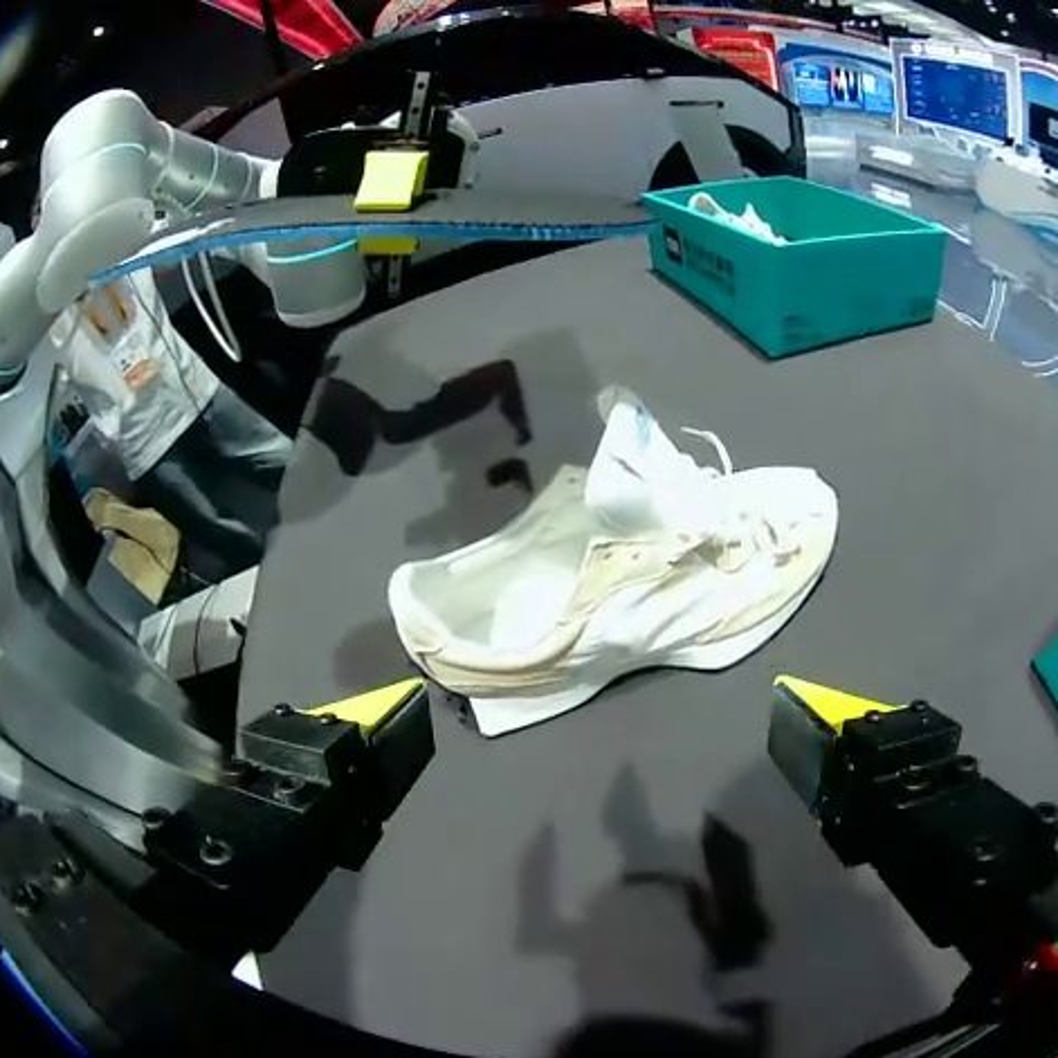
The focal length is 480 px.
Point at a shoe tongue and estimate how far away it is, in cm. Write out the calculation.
Position in the image: (639, 477)
Opposite edges: (633, 533), (651, 415)
Size in pixels = √((651 - 633)² + (533 - 415)²) = 119 px
Physical size ≈ 5.6 cm
Depth = focal length × physical size / size in pixels = 480 × 5.6 / 119 = 22.6 cm
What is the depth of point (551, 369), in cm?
56.1
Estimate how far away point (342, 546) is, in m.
0.424
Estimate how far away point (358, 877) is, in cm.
21.8
